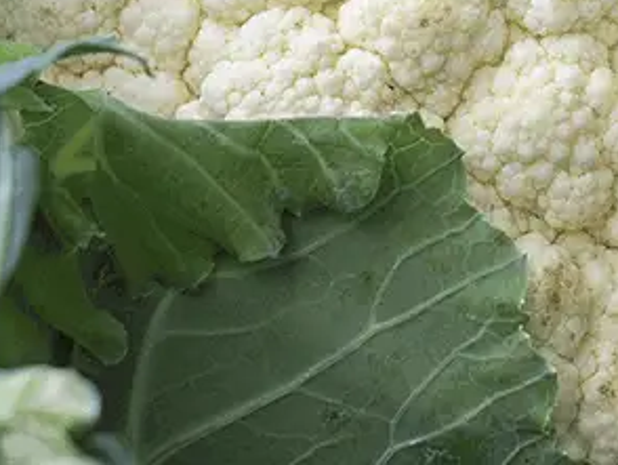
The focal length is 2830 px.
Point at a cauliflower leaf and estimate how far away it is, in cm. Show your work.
Pixel: (297, 287)
Endpoints: (45, 198), (553, 388)
Size in the image = sqrt((553 - 45)**2 + (388 - 198)**2) = 542 px
Physical size ~ 9.6 cm
Distance = focal length * physical size / size in the image = 2830 * 9.6 / 542 = 50.1 cm
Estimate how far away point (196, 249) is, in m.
0.500
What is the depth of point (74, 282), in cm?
48.8
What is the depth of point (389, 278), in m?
0.505
